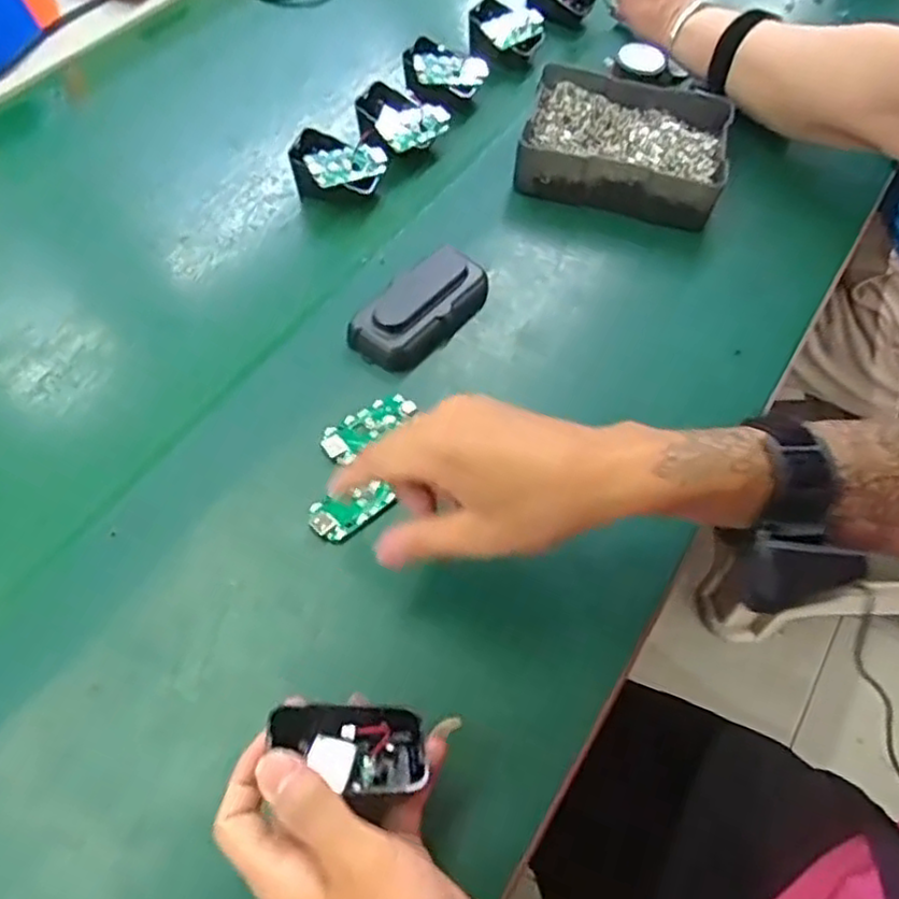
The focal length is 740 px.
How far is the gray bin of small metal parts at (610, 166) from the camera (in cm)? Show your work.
Endpoints: (523, 126), (728, 169)
Physical size ≈ 17.1 cm
Size in the image = √((728 − 523)² + (169 − 126)²) = 209 px
Distance = focal length × physical size ÷ size in the image = 740 × 17.1 ÷ 209 = 60.5 cm
